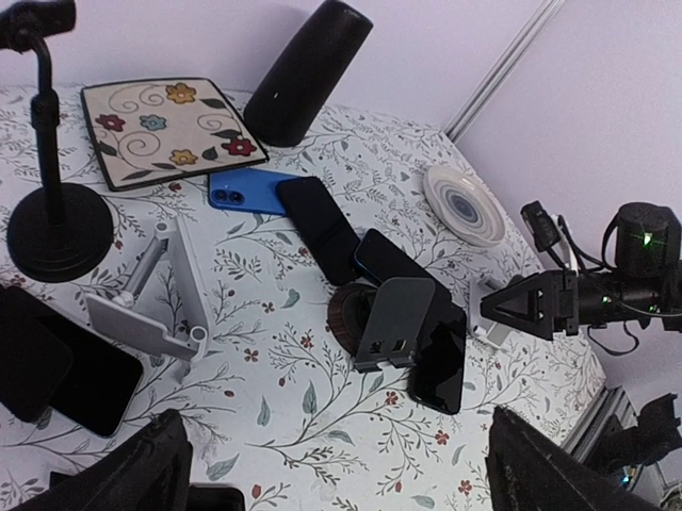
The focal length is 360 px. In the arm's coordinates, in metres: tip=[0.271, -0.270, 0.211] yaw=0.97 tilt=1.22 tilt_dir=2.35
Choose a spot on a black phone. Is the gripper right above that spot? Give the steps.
Black phone: pixel (330, 238)
Spot straight below the gripper: (217, 476)
Offset right in the picture: about 0.084 m
Offset up in the picture: about 0.268 m
Picture right, in the arm's axes = (cos(yaw), sin(yaw)) = (cos(0.97), sin(0.97)) = (0.565, 0.825)
Picture up, in the arm's axes = (-sin(yaw), cos(yaw)) = (-0.825, 0.565)
Move = offset right * picture right + offset up * picture up = 0.084 * (0.565, 0.825) + 0.268 * (-0.825, 0.565) = (-0.174, 0.221) m
Target = tip + move = (0.271, -0.270) + (-0.174, 0.221) = (0.097, -0.049) m
Length of the move = sqrt((-0.174)^2 + 0.221^2) = 0.281 m
Lined up (within 0.02 m)? 0.281 >= 0.02, so no
